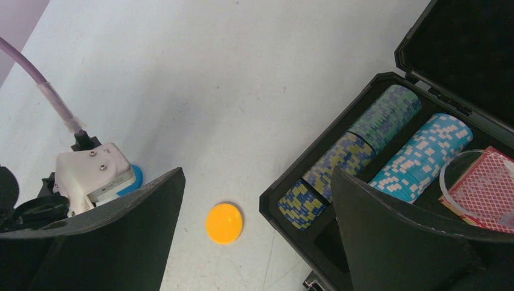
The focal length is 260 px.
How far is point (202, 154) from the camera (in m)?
0.374
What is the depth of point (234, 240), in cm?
32.5
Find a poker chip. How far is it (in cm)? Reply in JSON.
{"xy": [443, 136], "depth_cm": 23.2}
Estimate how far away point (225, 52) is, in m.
0.417
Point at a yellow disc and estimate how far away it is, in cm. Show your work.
Pixel: (223, 224)
Endpoints: (224, 203), (224, 244)
Span in the image = 244 - 203 = 41 px
Actual span ~ 5.0 cm
Distance from the camera = focal length * actual span / span in the image = 260 * 5.0 / 41 = 31.7 cm
